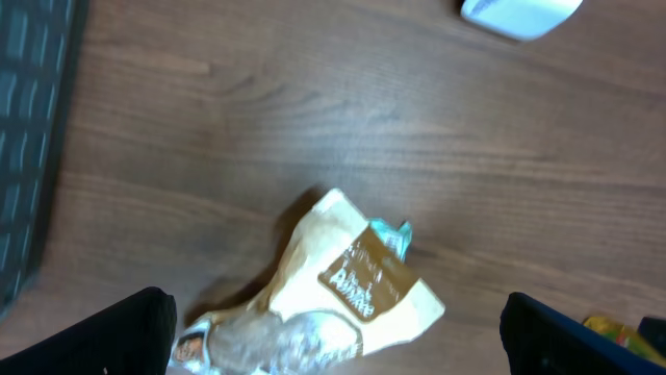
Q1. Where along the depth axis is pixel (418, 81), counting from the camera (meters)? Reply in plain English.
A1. The range from the camera to pixel (418, 81) is 0.337 meters.

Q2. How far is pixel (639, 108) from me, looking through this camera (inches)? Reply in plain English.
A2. Measured from the camera, pixel (639, 108) is 15.0 inches away.

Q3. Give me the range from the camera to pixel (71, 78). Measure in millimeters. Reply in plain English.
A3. The camera sees pixel (71, 78) at a depth of 283 millimeters.

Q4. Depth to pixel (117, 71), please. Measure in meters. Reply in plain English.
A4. Relative to the camera, pixel (117, 71) sits at a depth of 0.294 meters.

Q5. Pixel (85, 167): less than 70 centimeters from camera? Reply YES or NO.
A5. YES

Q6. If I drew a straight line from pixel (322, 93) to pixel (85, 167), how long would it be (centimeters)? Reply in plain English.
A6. Measured point to point, pixel (322, 93) and pixel (85, 167) are 22.4 centimeters apart.

